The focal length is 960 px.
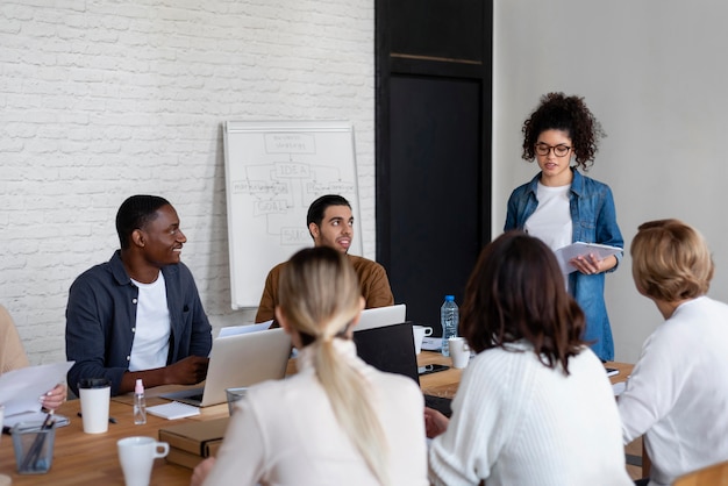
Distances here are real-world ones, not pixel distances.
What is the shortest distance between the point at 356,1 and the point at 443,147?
43.3 inches

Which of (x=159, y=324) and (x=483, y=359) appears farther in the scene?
(x=159, y=324)

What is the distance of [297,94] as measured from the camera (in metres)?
5.41

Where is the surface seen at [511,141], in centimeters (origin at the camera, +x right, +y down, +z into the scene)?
(97, -67, 633)

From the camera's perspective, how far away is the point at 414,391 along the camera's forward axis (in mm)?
1660

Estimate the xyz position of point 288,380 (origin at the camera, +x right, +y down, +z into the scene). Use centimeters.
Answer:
(-12, 23, 158)

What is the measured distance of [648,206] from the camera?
221 inches

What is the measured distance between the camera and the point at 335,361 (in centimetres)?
158

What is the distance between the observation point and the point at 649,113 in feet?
18.4

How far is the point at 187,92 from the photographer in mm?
4910

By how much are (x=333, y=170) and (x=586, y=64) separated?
1.76 metres

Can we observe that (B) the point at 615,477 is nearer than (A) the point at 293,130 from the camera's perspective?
Yes

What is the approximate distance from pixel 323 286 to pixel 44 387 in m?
1.12

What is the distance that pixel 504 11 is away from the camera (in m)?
6.32

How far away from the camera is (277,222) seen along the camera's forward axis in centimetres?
516

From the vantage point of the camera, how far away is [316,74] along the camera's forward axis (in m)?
5.50

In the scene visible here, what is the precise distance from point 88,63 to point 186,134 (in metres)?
0.62

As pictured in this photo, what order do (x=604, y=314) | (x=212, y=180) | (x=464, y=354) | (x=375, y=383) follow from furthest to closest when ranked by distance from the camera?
1. (x=212, y=180)
2. (x=604, y=314)
3. (x=464, y=354)
4. (x=375, y=383)

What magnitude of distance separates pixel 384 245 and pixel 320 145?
0.80 m

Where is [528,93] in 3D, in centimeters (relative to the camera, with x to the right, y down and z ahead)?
(107, -97, 623)

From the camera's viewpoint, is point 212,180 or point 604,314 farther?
point 212,180

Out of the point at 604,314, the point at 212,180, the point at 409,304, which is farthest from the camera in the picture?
the point at 409,304

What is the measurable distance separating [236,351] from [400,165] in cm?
345
